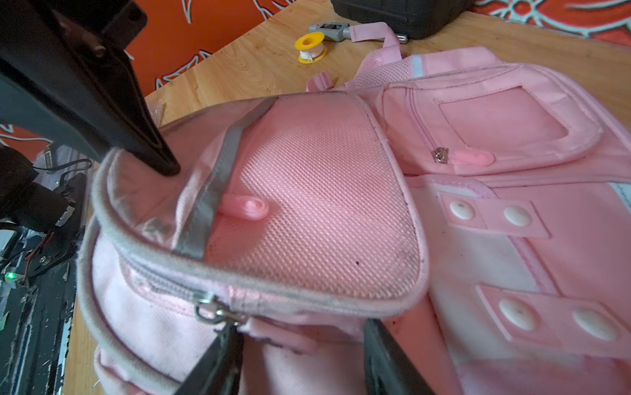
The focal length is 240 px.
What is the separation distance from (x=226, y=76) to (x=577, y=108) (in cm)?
54.4

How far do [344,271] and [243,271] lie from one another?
3.8cm

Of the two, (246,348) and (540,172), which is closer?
(246,348)

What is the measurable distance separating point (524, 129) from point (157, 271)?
0.268 m

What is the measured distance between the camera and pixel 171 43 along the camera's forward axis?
1.912 feet

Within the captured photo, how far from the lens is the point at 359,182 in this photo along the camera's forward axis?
0.445ft

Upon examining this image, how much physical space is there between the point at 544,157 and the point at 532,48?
236 millimetres

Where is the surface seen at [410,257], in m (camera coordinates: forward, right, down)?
(0.104, 0.039, 0.023)

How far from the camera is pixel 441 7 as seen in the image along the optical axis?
0.360m

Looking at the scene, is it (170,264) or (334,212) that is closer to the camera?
(170,264)

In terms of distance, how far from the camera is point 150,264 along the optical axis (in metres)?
0.075

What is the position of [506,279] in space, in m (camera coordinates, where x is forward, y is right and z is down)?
(0.133, 0.099, 0.040)

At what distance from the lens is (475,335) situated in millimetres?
119

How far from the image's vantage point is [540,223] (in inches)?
6.02

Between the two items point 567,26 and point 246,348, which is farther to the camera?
point 567,26

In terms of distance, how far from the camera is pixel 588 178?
17.5 centimetres

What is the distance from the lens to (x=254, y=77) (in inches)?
18.99

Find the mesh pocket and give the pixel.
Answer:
(321, 205)
